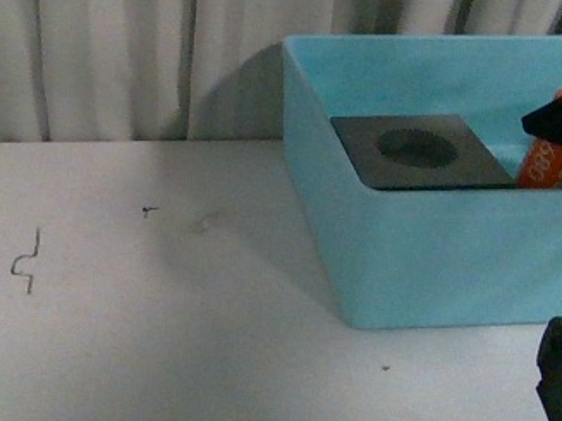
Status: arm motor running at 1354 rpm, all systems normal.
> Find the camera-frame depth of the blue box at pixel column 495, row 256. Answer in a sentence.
Measured from the camera, the blue box at pixel column 495, row 256 is 407 millimeters away.
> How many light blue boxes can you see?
Just one
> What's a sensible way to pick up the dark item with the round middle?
Grip it gently by its outer edges and lift it straight up, taking care not to knock the sides around it.
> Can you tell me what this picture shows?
A light blue open box holding a dark square-topped object and something orange-red sits on a pale surface, with a pale curtain behind it.
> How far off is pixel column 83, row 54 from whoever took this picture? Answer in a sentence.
The range from the camera to pixel column 83, row 54 is 534 millimeters.
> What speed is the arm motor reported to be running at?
The arm motor is reported to be running at 1354 rpm.
